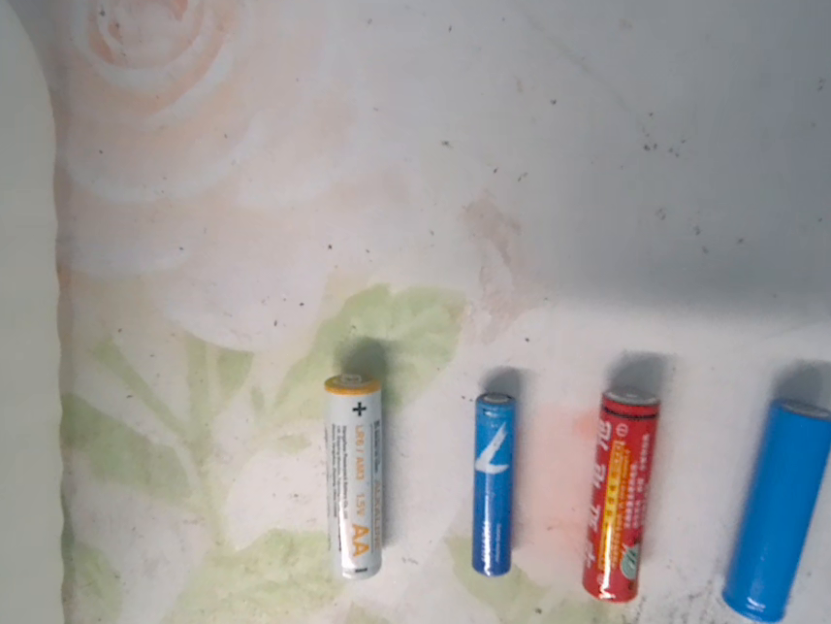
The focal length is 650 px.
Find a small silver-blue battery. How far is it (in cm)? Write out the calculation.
Position in the image: (495, 422)
Edge pixels: (491, 576), (496, 393)
Span in the image = sqrt((496 - 491)^2 + (576 - 393)^2) = 183 px
Physical span: about 4.5 cm
Depth = focal length * physical span / span in the image = 650 * 4.5 / 183 = 16.0 cm
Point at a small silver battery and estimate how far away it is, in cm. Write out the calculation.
Position in the image: (352, 394)
Edge pixels: (353, 373), (357, 577)
Span in the image = sqrt((357 - 353)^2 + (577 - 373)^2) = 204 px
Physical span: about 4.9 cm
Depth = focal length * physical span / span in the image = 650 * 4.9 / 204 = 15.6 cm
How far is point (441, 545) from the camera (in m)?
0.18
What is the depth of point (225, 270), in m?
0.17
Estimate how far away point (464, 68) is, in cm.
15.0
